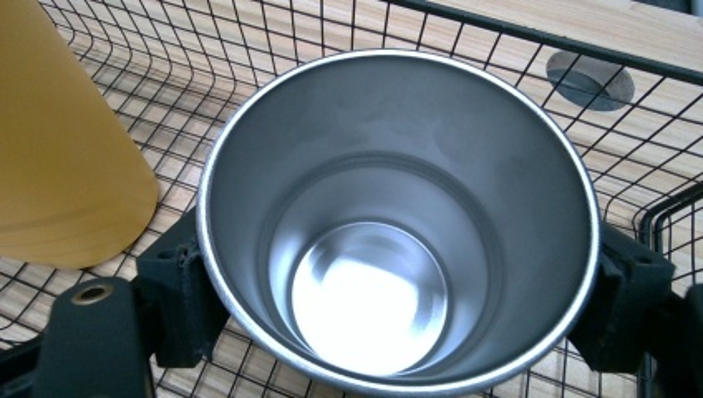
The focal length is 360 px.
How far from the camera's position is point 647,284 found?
2.53 inches

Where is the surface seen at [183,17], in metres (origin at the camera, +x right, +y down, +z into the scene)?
(-0.103, -0.113, 0.220)

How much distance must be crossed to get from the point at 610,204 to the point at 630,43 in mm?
123

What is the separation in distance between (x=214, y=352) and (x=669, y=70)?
0.18 meters

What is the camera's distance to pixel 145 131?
18.2cm

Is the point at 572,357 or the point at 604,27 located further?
the point at 604,27

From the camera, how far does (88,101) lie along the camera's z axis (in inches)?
4.31

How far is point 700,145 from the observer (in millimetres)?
190

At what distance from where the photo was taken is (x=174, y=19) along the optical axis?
219 mm

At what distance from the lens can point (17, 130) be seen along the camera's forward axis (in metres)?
0.09

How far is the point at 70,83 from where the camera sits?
0.10m

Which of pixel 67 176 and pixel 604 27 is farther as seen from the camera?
pixel 604 27

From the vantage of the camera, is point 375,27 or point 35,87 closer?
point 35,87

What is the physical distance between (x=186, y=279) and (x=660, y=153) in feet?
0.76

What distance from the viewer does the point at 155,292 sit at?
0.219 ft

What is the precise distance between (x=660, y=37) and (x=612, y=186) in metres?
0.13

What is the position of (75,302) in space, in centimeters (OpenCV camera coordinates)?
(-4.5, 1.7, 5.9)

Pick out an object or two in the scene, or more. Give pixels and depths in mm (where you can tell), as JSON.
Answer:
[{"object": "grey disc", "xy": [589, 78], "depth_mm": 211}, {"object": "basket", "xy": [249, 50]}, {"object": "upright steel cup", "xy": [397, 223]}]
